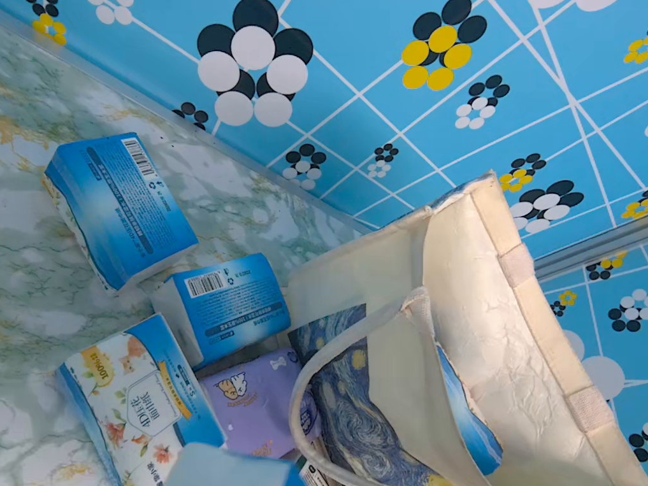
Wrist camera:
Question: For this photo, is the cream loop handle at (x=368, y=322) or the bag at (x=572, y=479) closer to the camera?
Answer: cream loop handle

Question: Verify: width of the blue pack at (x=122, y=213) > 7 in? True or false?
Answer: False

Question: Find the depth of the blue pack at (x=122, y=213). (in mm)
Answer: 415

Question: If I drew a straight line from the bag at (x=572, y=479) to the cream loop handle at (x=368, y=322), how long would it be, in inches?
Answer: 11.7

